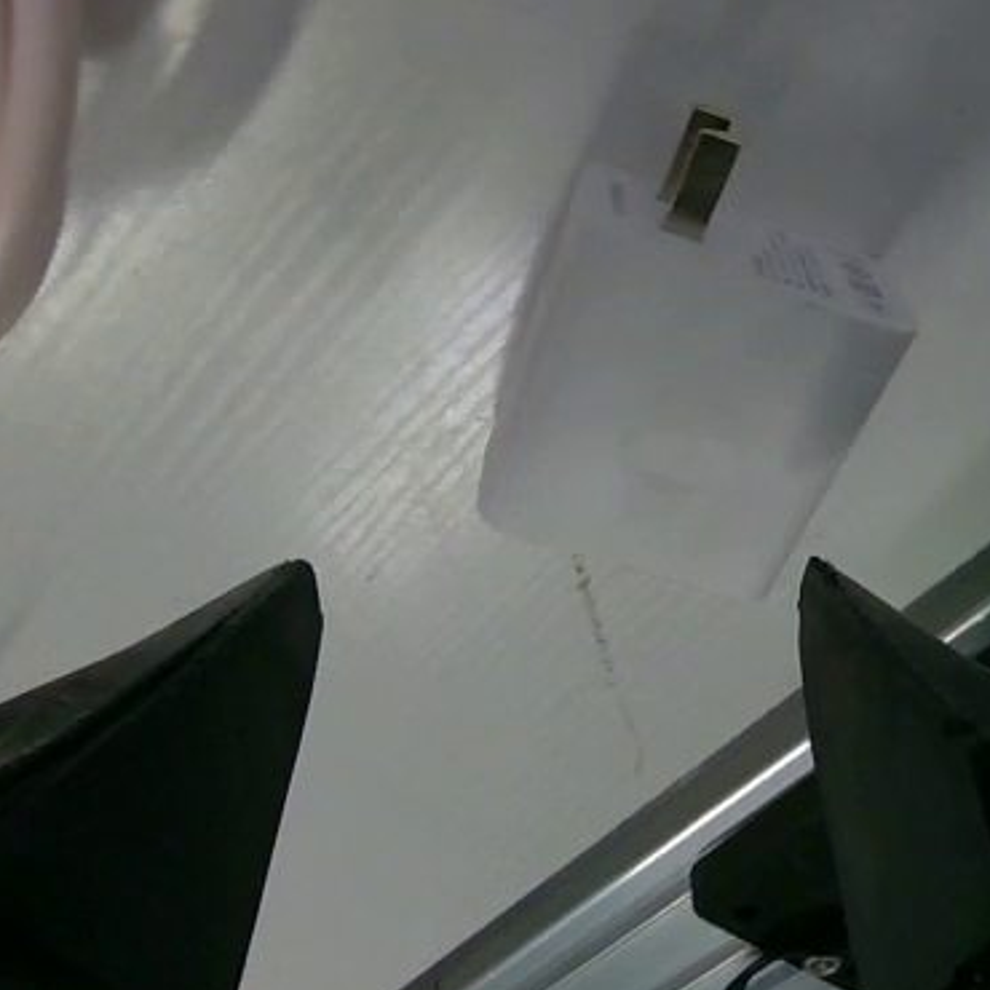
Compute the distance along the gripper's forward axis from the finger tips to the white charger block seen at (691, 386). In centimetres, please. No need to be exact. Approximately 3 centimetres
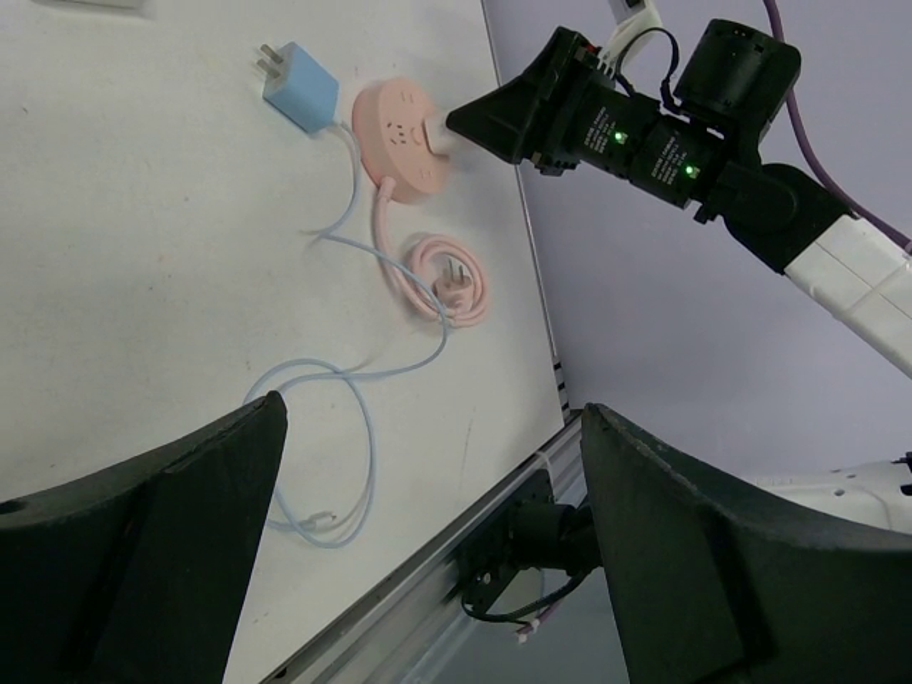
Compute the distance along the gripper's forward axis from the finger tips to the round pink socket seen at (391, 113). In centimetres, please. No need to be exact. Approximately 37 centimetres
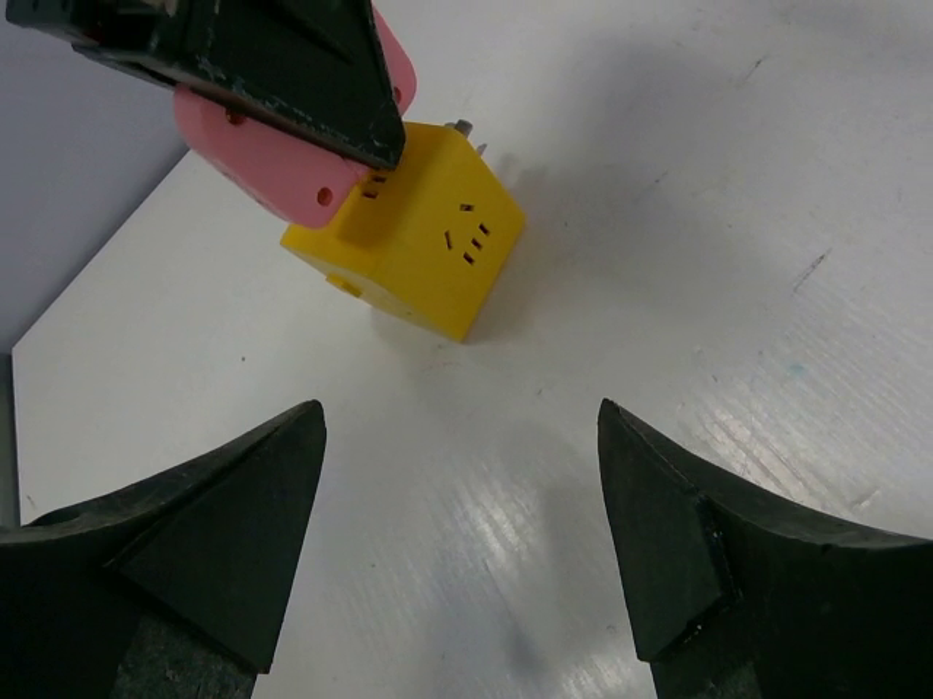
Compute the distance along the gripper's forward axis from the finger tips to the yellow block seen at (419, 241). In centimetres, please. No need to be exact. Approximately 7 centimetres
